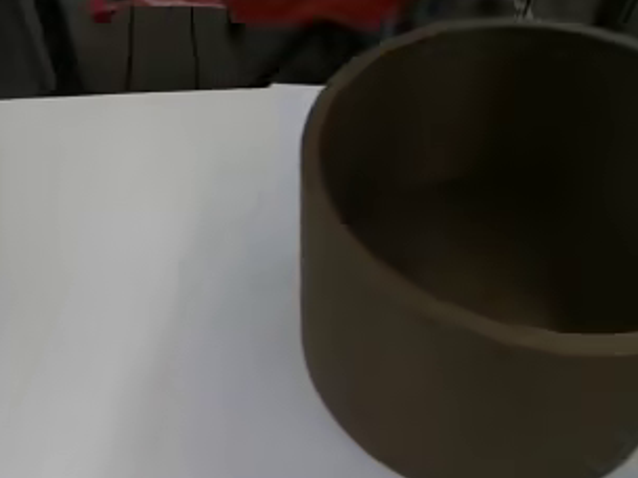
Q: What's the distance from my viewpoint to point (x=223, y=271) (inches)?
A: 17.2
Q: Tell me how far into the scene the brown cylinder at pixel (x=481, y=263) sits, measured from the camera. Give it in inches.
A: 14.7
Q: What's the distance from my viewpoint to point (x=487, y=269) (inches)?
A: 14.6
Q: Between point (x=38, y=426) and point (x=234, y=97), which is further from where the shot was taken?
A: point (x=234, y=97)
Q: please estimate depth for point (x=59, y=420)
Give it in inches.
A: 14.4
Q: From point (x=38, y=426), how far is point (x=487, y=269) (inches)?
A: 10.7
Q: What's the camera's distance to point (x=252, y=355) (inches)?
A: 15.4
